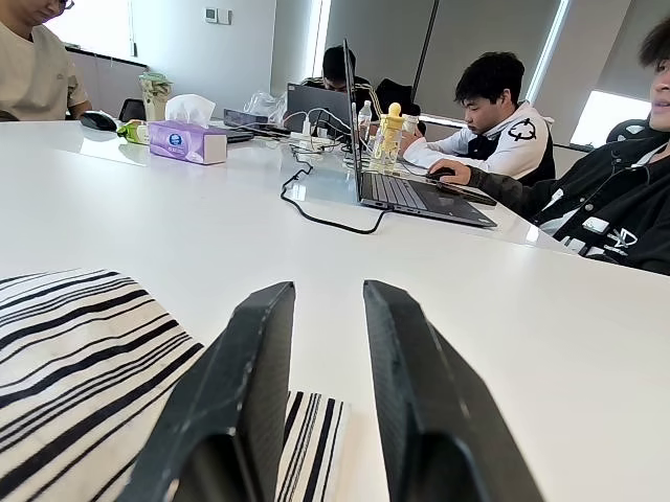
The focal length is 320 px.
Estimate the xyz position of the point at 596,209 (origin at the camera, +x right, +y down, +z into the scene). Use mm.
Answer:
(639, -147, 773)

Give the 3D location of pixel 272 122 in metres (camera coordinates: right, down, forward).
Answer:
(-0.293, -0.706, 1.522)

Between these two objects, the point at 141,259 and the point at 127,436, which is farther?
the point at 141,259

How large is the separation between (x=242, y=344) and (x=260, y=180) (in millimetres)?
564

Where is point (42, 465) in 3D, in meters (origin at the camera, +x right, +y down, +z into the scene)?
(-0.109, 0.073, 0.115)

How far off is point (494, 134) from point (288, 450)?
56.95 inches

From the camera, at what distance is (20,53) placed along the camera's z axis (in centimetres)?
89.5

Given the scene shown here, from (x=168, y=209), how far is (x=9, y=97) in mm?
1020

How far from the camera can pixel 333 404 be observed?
0.16 metres

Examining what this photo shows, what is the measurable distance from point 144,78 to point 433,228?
0.98 m

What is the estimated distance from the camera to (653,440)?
18.4 centimetres

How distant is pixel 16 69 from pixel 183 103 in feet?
2.42

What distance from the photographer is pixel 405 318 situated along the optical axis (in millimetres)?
72

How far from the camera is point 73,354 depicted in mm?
160

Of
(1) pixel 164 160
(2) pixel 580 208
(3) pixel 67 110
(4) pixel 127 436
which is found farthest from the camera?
(3) pixel 67 110

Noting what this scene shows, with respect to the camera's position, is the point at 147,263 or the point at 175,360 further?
the point at 147,263

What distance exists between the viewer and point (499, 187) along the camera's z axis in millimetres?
973

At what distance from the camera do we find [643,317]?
1.108 feet

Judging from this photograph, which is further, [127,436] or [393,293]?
[127,436]

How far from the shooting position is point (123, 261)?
256 millimetres

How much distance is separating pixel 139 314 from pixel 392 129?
0.90m

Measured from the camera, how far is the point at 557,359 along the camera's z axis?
9.54 inches

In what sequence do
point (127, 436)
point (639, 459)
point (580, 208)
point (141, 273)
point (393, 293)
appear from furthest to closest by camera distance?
point (580, 208) > point (141, 273) > point (639, 459) > point (127, 436) > point (393, 293)
